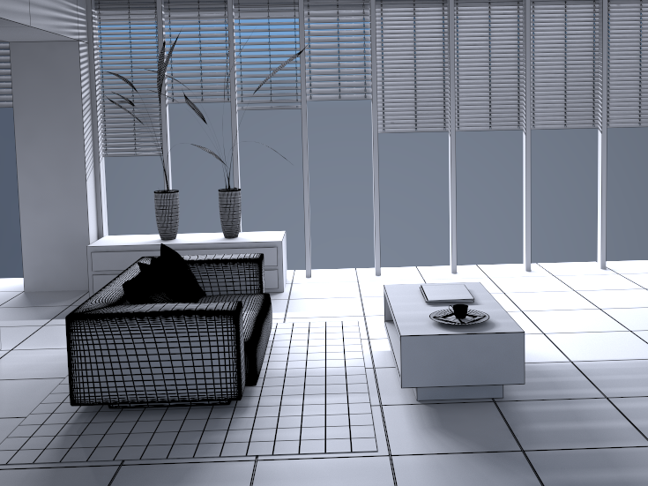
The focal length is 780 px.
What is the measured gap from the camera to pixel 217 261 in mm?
5433

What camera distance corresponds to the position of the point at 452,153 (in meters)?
7.19

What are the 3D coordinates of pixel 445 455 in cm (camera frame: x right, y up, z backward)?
(55, -95, -357)

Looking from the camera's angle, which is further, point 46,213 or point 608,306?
point 46,213

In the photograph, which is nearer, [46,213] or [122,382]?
[122,382]

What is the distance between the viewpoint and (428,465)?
3.48 meters

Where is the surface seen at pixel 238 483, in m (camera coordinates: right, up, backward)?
(-0.36, -1.01, -3.38)

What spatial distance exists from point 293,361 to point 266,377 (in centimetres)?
31

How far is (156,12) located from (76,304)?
2.73 metres

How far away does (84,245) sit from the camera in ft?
23.2

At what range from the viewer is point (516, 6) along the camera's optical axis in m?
7.10

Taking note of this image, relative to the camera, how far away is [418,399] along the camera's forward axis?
4.22 meters

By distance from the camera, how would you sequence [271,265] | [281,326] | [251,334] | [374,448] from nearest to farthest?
[374,448]
[251,334]
[281,326]
[271,265]

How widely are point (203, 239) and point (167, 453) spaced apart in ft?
11.3

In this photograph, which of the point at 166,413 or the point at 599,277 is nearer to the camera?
the point at 166,413

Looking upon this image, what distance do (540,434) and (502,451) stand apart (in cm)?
28

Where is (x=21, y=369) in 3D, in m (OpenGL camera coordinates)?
(-1.88, -0.78, -4.98)

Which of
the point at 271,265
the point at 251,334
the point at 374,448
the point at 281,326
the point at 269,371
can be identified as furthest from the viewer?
the point at 271,265

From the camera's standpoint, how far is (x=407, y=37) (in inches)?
280

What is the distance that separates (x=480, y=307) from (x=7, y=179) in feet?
44.1

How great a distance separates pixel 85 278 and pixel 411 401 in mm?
3943

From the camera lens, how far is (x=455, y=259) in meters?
7.36

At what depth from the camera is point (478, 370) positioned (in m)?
4.09
